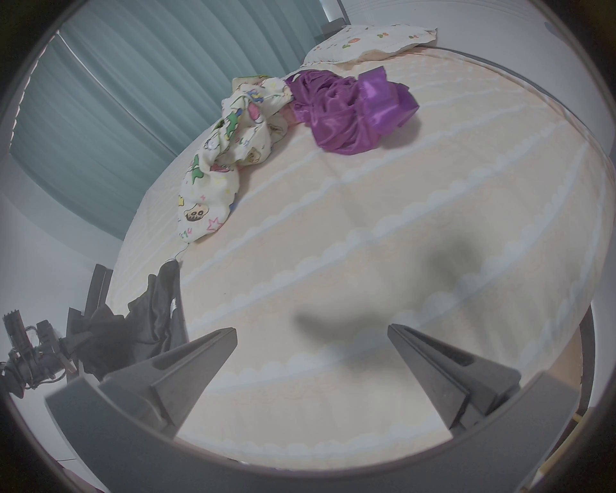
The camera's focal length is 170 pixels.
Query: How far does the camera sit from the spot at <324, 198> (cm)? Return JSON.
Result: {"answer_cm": 17.9}
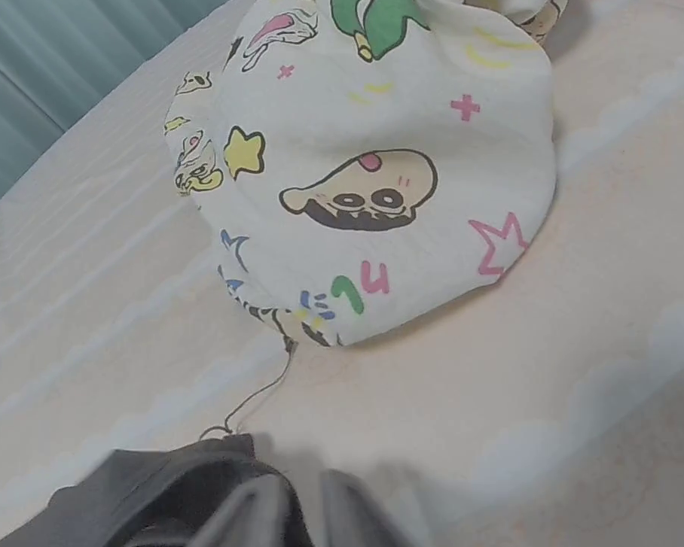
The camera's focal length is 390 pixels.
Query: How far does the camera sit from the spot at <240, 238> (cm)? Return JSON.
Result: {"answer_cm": 14.1}
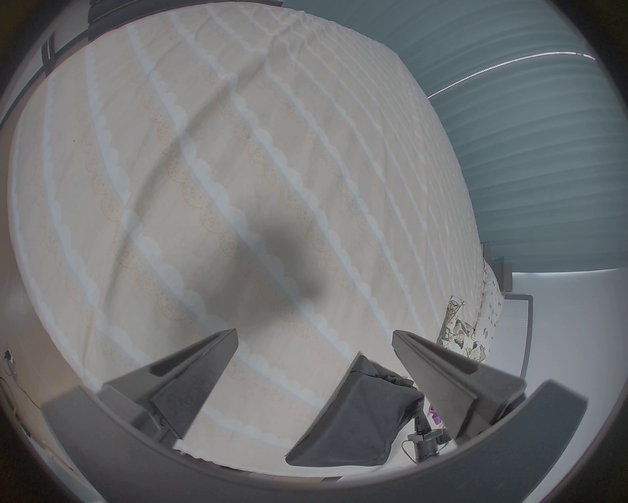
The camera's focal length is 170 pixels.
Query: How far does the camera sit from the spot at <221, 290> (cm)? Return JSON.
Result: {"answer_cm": 13.6}
